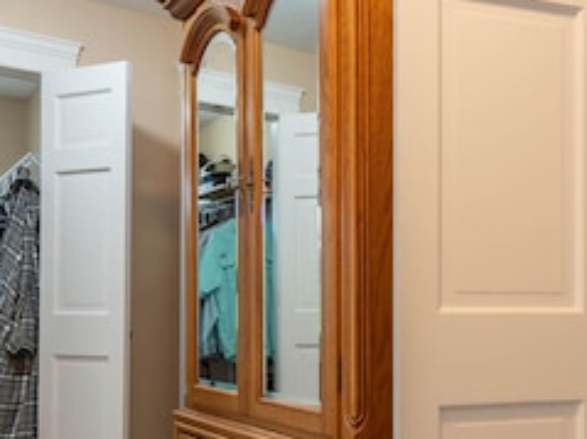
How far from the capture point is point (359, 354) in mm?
1416

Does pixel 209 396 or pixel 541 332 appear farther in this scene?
pixel 209 396

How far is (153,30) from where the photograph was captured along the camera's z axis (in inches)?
158

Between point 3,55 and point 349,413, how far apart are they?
2.88 metres

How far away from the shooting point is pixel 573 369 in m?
1.35

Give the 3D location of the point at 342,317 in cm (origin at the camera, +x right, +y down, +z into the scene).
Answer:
(10, 20, 145)

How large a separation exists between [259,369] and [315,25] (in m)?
0.79

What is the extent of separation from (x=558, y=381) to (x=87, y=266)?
2480 millimetres

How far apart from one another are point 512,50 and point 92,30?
9.47ft

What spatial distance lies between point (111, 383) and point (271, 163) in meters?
1.82

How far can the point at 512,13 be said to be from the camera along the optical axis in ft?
4.67

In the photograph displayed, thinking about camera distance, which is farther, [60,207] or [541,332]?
[60,207]

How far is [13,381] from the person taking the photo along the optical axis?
11.7 feet

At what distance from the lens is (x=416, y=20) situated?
1.37 meters

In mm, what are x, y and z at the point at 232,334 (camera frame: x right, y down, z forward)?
(-149, 304, 1923)

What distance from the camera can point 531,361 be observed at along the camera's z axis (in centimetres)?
133

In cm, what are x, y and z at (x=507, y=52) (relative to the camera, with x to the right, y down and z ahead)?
(41, -32, 141)

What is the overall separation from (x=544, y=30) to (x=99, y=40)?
288 centimetres

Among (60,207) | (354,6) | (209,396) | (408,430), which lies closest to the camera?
(408,430)

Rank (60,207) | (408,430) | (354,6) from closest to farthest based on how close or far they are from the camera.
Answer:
1. (408,430)
2. (354,6)
3. (60,207)

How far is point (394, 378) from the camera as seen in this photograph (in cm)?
132

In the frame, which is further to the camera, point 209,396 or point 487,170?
point 209,396

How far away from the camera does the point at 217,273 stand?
80.7 inches
